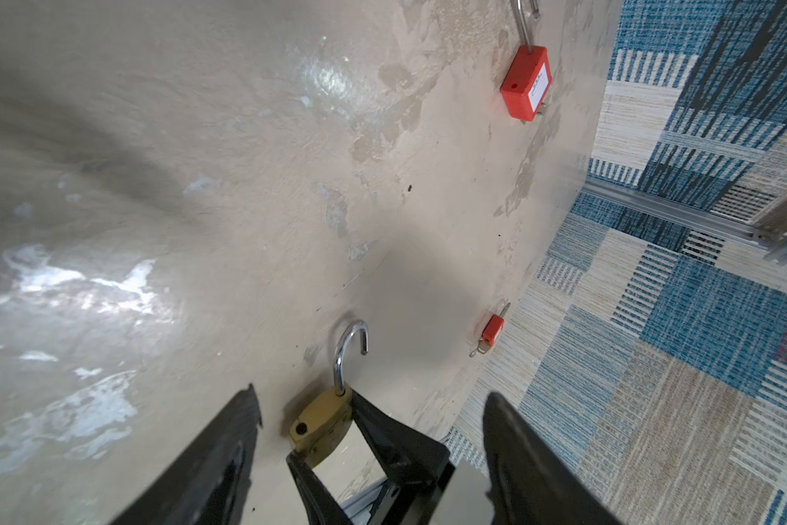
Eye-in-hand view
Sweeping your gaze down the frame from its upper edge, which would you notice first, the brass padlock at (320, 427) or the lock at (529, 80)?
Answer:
the lock
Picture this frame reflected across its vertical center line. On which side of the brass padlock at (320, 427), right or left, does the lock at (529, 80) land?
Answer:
left
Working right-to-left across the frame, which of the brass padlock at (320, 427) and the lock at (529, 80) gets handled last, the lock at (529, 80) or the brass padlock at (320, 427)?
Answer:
the brass padlock
